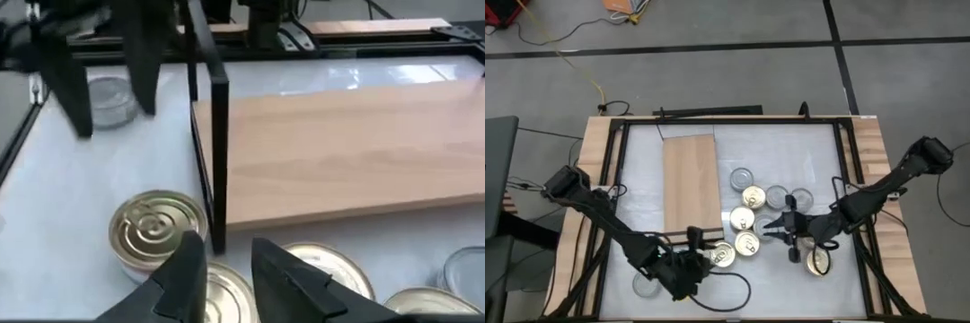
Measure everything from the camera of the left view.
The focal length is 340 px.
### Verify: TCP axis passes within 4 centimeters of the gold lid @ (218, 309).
no

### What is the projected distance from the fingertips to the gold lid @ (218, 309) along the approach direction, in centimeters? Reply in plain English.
The gripper's remaining advance to be level with the gold lid @ (218, 309) is 9.8 centimeters.

